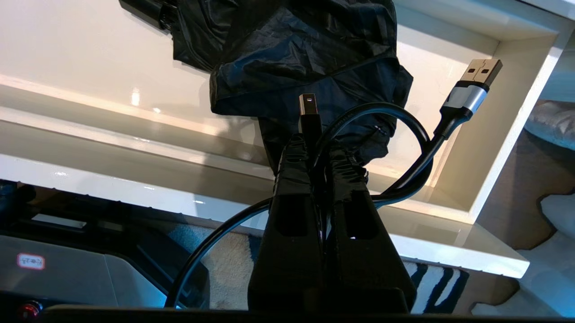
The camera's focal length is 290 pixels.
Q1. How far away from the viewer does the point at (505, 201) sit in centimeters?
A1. 71.6 centimetres

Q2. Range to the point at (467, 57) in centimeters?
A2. 29.9 centimetres

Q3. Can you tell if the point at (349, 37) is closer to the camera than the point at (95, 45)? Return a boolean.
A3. true

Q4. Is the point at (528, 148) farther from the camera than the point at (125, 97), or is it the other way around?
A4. the point at (528, 148)

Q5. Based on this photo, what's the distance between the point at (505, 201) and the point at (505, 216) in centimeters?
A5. 4.4 centimetres

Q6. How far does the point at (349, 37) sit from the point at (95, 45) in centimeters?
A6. 23.8 centimetres

